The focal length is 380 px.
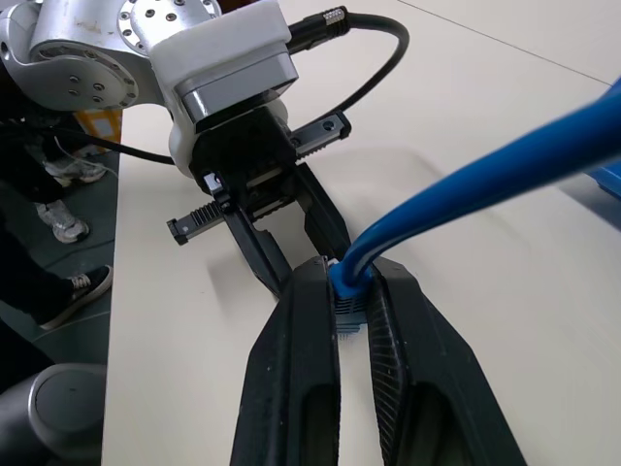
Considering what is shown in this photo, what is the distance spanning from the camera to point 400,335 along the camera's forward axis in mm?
66

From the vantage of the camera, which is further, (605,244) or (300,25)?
(605,244)

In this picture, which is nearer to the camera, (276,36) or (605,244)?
(276,36)

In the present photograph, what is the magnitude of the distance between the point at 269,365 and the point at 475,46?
1.325ft

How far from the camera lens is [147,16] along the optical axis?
16.8cm

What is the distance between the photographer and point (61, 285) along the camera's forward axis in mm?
1001

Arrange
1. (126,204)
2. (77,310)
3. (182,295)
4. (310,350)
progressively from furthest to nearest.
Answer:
(77,310)
(126,204)
(182,295)
(310,350)

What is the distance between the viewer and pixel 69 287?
1015 millimetres

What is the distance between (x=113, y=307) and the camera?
0.229m

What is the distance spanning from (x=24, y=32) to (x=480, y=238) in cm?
25.6

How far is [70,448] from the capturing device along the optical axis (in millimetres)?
294

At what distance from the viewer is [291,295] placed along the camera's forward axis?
0.075 metres

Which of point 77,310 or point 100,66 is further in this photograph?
point 77,310

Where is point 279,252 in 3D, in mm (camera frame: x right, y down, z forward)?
(-13, 8, 179)

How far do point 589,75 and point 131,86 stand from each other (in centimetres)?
33.5

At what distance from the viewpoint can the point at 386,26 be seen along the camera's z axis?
169mm

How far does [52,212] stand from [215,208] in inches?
46.40

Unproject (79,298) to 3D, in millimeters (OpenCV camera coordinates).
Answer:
(-617, 172, 1031)

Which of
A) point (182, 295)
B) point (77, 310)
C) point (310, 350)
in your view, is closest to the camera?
point (310, 350)

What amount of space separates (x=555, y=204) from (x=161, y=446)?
242mm

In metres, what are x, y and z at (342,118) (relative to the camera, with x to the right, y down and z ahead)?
(0.017, -0.056, 0.187)

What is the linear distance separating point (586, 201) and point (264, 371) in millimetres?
232

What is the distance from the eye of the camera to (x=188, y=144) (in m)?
0.173
